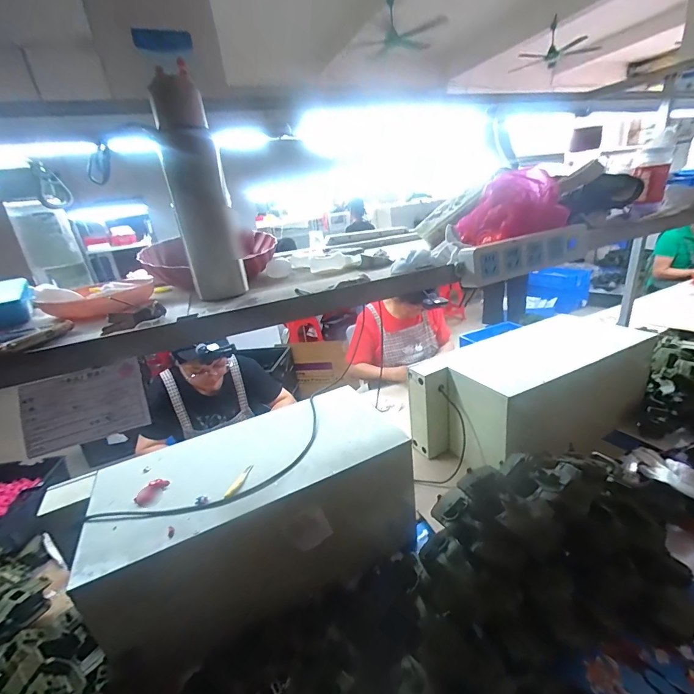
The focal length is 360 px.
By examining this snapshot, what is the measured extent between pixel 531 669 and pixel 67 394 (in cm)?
71.0

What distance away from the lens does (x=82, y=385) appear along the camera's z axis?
324 mm

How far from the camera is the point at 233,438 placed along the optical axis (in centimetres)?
76.2

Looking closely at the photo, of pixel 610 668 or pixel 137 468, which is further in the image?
pixel 137 468

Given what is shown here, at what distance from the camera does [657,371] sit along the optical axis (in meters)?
1.126

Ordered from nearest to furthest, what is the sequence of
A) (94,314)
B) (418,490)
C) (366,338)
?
(94,314) → (418,490) → (366,338)

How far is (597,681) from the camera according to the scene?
54.9cm

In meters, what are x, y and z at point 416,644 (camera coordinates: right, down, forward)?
(0.108, 0.465, 0.556)

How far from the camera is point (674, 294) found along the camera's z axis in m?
1.706

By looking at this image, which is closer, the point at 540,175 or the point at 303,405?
the point at 540,175

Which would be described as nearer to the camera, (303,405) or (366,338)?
(303,405)

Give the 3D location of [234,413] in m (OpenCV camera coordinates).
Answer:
(-0.404, 0.240, 1.274)

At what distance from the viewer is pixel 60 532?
36.34 inches

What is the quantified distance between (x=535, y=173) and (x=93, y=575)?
0.878 meters

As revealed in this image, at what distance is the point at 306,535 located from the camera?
0.637m

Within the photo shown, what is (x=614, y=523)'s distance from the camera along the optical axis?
1.853ft

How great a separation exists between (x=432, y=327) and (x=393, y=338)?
0.187m

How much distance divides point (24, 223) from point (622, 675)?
1159 mm

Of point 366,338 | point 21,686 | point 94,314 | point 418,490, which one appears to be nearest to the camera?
point 94,314

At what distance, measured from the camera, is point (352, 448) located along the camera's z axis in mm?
712

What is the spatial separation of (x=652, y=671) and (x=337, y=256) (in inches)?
32.70

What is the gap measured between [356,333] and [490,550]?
1.173 metres

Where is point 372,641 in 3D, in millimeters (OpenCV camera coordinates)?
(42, 478, 576)
